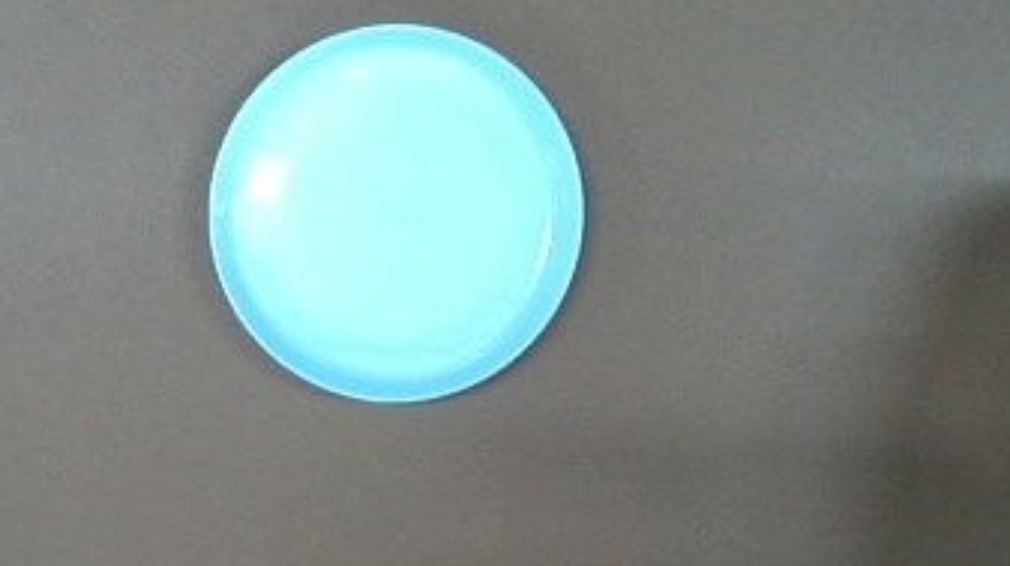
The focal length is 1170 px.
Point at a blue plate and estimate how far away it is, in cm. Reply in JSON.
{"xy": [400, 187], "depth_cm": 58.7}
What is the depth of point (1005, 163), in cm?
58.5
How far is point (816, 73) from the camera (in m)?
0.582
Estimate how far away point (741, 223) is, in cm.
59.2
